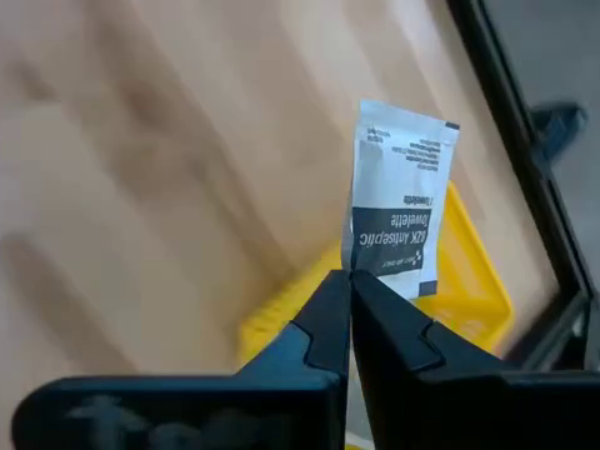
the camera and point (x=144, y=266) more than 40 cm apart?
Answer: nope
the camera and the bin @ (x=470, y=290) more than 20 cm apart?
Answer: yep
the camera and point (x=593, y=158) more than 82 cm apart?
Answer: yep
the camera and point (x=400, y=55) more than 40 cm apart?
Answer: nope
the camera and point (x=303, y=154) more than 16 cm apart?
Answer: yep
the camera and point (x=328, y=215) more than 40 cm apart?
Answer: nope
